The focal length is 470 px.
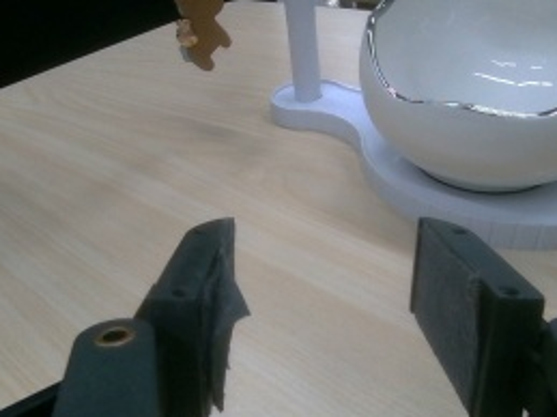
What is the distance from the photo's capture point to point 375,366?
17.9 centimetres

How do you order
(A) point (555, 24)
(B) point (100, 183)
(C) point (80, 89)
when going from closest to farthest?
(A) point (555, 24) < (B) point (100, 183) < (C) point (80, 89)

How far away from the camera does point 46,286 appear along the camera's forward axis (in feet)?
0.78

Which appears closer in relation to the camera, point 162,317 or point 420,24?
point 162,317

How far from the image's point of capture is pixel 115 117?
0.40 meters

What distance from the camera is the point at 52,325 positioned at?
0.708 ft

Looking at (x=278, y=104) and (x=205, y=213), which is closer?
(x=205, y=213)

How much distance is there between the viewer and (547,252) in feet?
0.70

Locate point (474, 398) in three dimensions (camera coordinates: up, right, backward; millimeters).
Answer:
(-32, 32, -76)

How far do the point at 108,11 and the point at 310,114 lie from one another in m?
0.44

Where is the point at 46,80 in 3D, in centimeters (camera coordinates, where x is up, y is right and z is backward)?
(13.3, -24.2, -49.1)

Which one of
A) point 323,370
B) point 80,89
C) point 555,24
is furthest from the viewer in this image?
point 80,89

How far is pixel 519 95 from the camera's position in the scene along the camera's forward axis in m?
0.26

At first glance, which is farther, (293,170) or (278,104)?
(278,104)

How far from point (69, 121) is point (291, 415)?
0.33m

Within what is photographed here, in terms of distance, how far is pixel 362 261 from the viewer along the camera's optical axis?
22.6 cm

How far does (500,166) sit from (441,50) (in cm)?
9.7

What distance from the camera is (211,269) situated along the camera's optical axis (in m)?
0.08

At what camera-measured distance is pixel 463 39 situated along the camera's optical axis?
0.27m

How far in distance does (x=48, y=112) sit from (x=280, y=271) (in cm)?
30.7

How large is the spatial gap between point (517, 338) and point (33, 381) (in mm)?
191

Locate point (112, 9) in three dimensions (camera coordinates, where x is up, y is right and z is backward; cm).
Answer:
(26.9, -22.4, -64.1)

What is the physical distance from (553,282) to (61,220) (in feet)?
0.88
